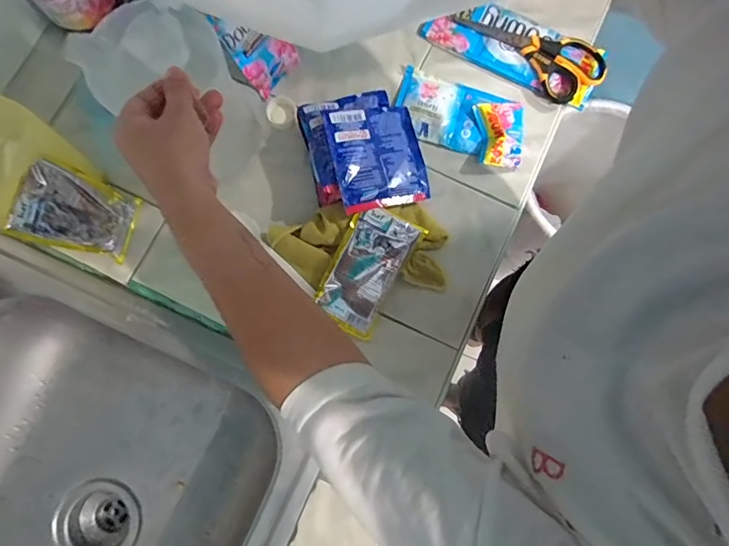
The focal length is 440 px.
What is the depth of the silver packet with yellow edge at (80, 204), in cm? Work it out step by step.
Edge pixels: (16, 193), (131, 233)
Real span ≈ 13.2 cm
Span in pixels = √((131 − 16)² + (233 − 193)²) = 122 px
Distance = focal length × real span / span in pixels = 440 × 13.2 / 122 = 47.6 cm
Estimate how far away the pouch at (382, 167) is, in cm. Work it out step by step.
Edge pixels: (367, 108), (387, 207)
Real span ≈ 12.1 cm
Span in pixels = √((387 − 367)² + (207 − 108)²) = 101 px
Distance = focal length × real span / span in pixels = 440 × 12.1 / 101 = 52.7 cm
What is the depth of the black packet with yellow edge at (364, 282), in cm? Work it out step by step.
Edge pixels: (401, 218), (342, 329)
Real span ≈ 15.1 cm
Span in pixels = √((401 − 342)² + (329 − 218)²) = 126 px
Distance = focal length × real span / span in pixels = 440 × 15.1 / 126 = 52.7 cm
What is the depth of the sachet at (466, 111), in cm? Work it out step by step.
Edge pixels: (394, 97), (523, 141)
Real span ≈ 17.8 cm
Span in pixels = √((523 − 394)² + (141 − 97)²) = 136 px
Distance = focal length × real span / span in pixels = 440 × 17.8 / 136 = 57.6 cm
